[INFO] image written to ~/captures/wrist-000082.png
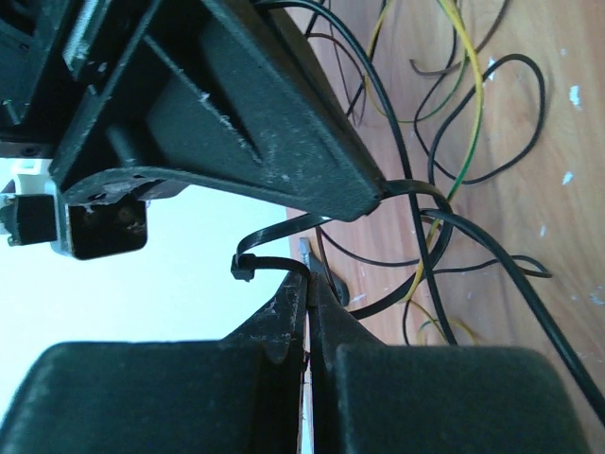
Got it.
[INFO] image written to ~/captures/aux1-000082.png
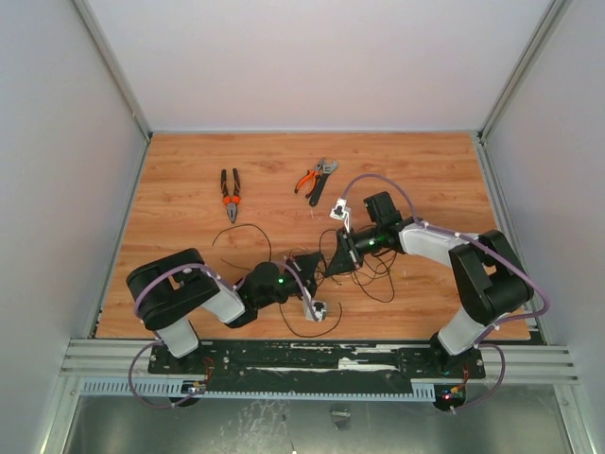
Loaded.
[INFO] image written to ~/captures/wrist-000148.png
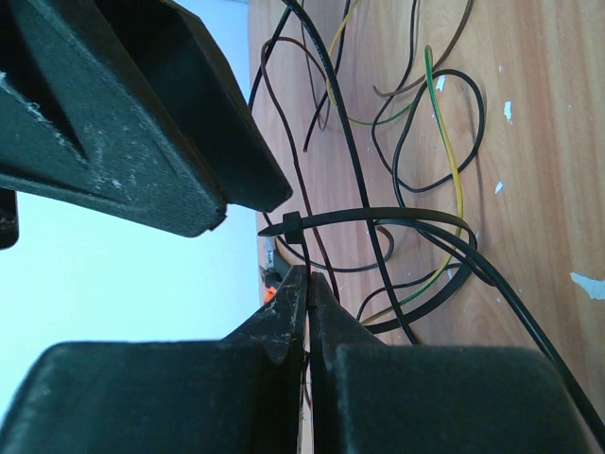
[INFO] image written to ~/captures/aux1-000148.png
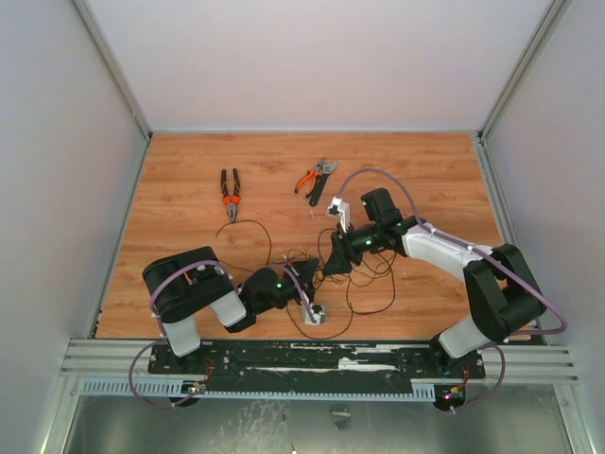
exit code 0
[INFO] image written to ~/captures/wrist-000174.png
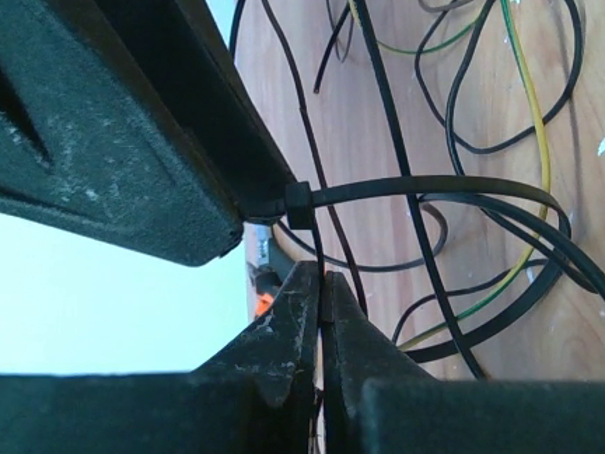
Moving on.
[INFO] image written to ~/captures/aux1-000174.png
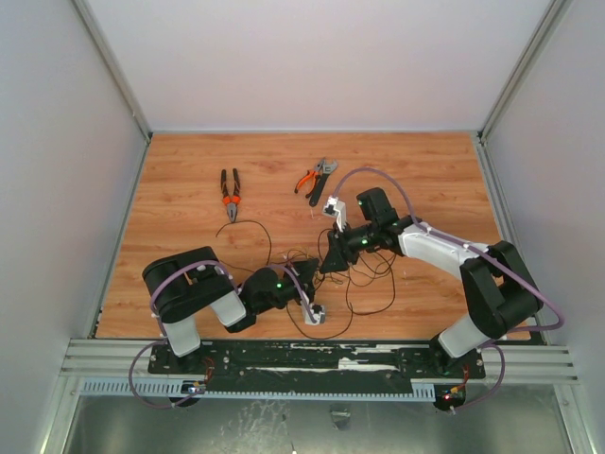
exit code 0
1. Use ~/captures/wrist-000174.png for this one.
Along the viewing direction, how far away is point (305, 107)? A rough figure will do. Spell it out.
three hundred eighty-two millimetres
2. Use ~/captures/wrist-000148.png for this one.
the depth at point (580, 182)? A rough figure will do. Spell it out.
one hundred four millimetres
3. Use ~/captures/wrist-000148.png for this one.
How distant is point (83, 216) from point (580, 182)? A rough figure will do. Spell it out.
six hundred seventy-five millimetres
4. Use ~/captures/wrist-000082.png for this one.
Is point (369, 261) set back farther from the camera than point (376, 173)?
yes
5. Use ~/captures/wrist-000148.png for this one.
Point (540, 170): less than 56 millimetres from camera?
no
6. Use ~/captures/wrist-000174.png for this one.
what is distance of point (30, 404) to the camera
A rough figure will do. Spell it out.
thirty-four millimetres
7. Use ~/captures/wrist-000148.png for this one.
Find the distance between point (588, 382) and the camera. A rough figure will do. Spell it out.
one hundred three millimetres
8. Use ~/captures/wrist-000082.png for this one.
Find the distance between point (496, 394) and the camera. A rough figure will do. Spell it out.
thirty-one millimetres
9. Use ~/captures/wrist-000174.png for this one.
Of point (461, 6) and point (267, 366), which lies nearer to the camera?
point (267, 366)
